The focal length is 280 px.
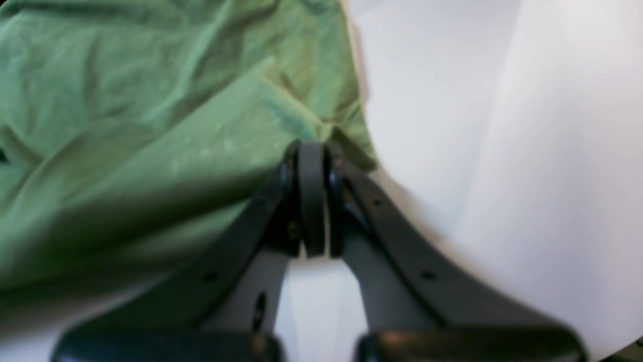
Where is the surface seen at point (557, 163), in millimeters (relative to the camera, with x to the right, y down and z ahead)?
(172, -13, 200)

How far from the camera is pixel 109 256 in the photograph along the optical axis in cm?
16.1

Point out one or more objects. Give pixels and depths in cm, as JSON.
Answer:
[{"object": "t-shirt", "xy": [151, 125], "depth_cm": 17.4}]

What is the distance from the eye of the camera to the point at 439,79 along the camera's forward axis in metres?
0.203

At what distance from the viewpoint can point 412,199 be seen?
0.613ft

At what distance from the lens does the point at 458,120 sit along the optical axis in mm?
199

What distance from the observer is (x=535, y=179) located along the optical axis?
19.6cm

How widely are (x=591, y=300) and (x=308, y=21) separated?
0.276 meters

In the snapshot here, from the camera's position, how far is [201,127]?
0.566 feet

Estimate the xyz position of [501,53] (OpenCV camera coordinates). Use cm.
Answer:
(13.8, -9.9, 21.2)

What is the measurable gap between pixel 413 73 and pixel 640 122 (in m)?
0.187

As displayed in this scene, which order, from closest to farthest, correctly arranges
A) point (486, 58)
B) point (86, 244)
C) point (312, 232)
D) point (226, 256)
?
point (226, 256)
point (312, 232)
point (86, 244)
point (486, 58)

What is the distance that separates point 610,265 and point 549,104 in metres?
0.123

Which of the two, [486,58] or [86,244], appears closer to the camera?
[86,244]

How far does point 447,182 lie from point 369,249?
13.7cm

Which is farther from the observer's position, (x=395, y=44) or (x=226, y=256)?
(x=395, y=44)

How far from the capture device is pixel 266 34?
0.191 m

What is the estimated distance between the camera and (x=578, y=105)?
21.0 centimetres
